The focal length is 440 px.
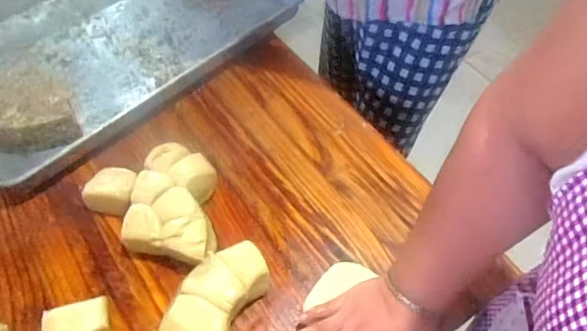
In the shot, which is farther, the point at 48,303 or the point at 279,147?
the point at 279,147

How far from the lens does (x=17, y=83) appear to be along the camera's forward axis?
26.37 inches

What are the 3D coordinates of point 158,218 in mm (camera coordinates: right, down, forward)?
(-163, 64, 538)

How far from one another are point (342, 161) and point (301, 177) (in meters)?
0.066

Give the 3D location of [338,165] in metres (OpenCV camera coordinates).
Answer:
(0.066, -0.001, 0.649)

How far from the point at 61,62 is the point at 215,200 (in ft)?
1.347

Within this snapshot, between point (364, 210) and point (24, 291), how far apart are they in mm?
437

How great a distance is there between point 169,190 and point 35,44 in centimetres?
45.0

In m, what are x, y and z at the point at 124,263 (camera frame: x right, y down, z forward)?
(-0.210, 0.122, 0.552)

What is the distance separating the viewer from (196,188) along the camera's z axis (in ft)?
1.894

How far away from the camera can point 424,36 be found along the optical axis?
2.348 feet

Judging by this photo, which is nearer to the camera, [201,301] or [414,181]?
[201,301]

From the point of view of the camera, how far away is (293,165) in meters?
0.648

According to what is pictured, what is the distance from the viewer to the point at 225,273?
1.680ft

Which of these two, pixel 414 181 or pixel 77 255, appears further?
pixel 414 181

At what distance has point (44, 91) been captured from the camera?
2.136ft

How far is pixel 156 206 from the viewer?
0.546m

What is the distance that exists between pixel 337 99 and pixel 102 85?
0.393m

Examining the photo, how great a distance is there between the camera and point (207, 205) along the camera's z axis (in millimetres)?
594

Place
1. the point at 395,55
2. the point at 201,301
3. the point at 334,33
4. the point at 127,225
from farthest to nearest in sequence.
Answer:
the point at 334,33
the point at 395,55
the point at 127,225
the point at 201,301

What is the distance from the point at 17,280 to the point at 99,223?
0.112m

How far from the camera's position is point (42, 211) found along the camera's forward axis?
59.9 cm

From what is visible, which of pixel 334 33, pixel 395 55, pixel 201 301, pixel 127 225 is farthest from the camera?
pixel 334 33
